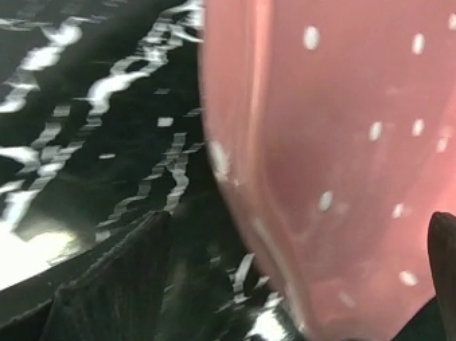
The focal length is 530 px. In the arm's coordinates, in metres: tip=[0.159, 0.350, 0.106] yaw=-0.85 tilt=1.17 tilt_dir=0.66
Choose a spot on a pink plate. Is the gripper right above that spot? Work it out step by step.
Pink plate: pixel (369, 49)
Where the gripper would land: (272, 261)
Offset right in the image ≈ 0.016 m
Offset up in the image ≈ 0.044 m
Image right, in the arm's axes = (cos(yaw), sin(yaw)) = (cos(-0.85), sin(-0.85)) = (0.660, -0.751)
Image up, in the arm's axes = (-sin(yaw), cos(yaw)) = (0.751, 0.660)
Move = offset right * image right + offset up * image up = 0.016 * (0.660, -0.751) + 0.044 * (0.751, 0.660) = (0.044, 0.017) m
Target = tip + move = (0.159, 0.350) + (0.044, 0.017) = (0.203, 0.367) m
Distance to move = sqrt(0.044^2 + 0.017^2) = 0.047 m
Lined up (within 0.02 m)? 0.047 >= 0.02, so no
